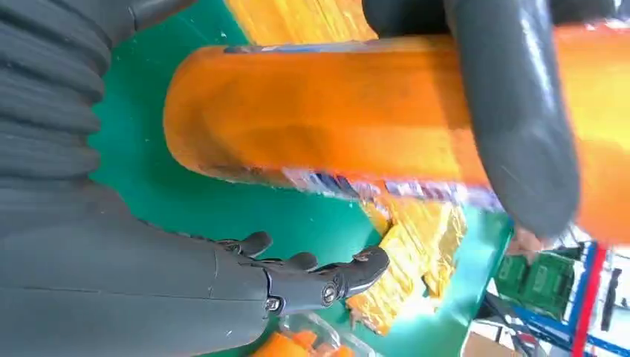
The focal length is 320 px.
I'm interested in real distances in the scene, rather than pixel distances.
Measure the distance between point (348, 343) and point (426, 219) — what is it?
215 millimetres

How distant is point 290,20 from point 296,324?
0.288m

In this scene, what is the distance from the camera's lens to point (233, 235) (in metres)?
0.269

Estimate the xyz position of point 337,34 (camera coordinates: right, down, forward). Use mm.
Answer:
(22, -141, 310)

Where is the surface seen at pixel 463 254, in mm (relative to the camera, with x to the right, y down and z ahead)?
(297, 147, 638)

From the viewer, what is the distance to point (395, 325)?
1.618 ft

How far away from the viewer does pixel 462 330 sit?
708 mm

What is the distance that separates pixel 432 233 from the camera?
1.695ft

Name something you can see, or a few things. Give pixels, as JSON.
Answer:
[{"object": "bottle", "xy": [319, 111]}]

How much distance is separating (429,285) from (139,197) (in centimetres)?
48.5

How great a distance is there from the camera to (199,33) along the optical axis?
0.726 ft

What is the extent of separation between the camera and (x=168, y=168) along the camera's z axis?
0.725 ft

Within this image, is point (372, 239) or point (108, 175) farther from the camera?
point (372, 239)

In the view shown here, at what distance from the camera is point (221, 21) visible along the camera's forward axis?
0.757ft

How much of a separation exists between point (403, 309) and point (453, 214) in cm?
18.7

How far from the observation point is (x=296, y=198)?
1.027ft
